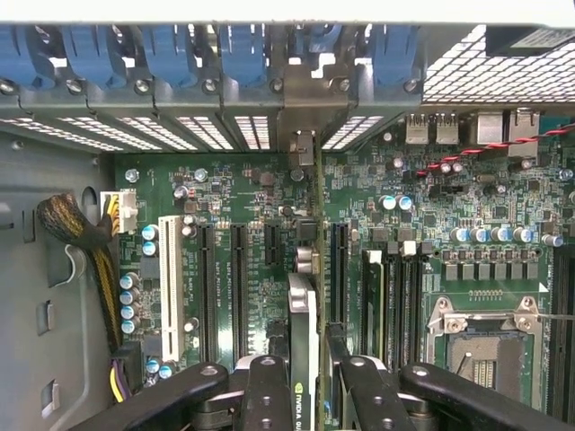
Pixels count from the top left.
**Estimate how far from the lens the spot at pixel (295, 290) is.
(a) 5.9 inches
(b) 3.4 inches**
a

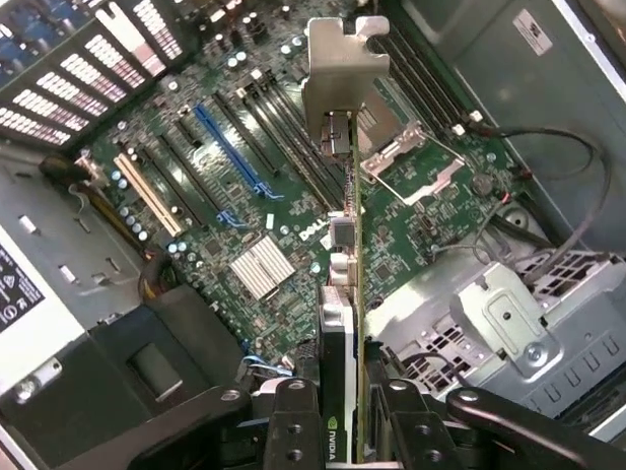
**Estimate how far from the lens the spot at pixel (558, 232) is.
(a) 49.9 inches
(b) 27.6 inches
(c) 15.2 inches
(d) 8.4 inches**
c

